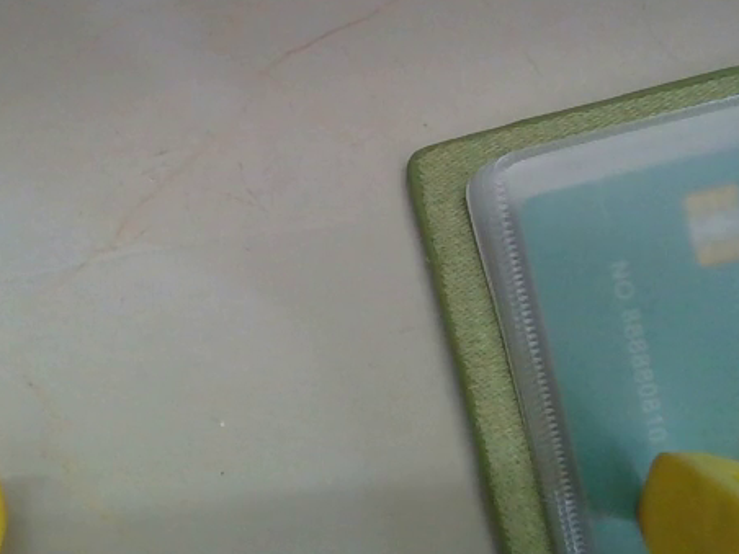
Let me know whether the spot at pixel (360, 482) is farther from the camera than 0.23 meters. No
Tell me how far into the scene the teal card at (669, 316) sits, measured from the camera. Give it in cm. About 10.1 centimeters
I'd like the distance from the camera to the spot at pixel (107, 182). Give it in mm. About 99 millimeters
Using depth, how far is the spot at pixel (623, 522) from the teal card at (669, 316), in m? About 0.032 meters
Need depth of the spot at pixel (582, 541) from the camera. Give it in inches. About 4.1 inches
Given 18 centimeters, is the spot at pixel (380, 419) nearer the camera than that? Yes
